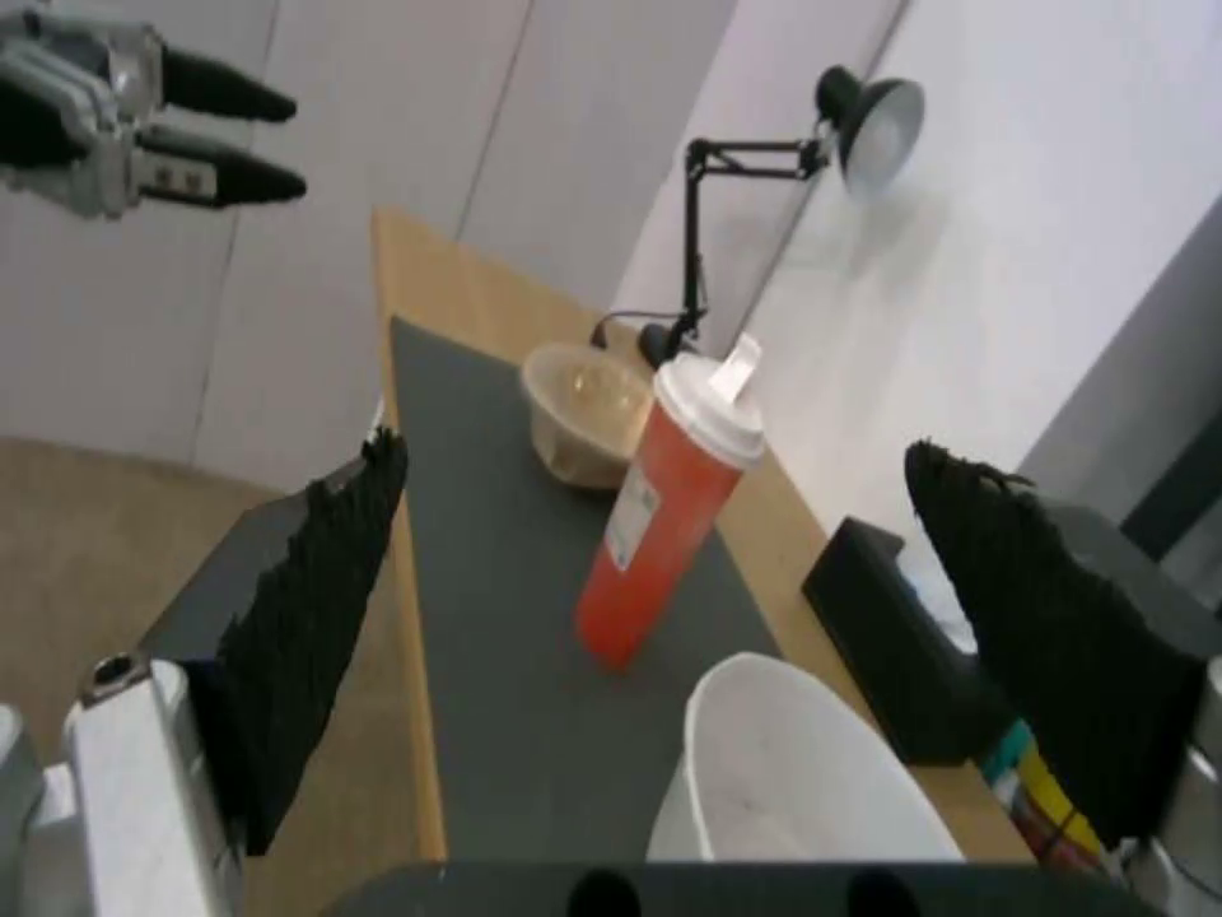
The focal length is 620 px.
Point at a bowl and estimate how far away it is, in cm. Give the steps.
Position in the image: (592, 403)
Edge pixels: (554, 475), (599, 350)
Apparent span = √((599 - 554)² + (475 - 350)²) = 133 px
Physical span ≈ 14.4 cm
Distance from the camera = focal length · physical span / apparent span = 620 · 14.4 / 133 = 67.1 cm
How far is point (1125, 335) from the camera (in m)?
0.70
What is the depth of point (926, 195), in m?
0.92
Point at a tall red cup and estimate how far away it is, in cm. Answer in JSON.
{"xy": [702, 437], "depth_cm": 41.9}
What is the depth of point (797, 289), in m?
1.11
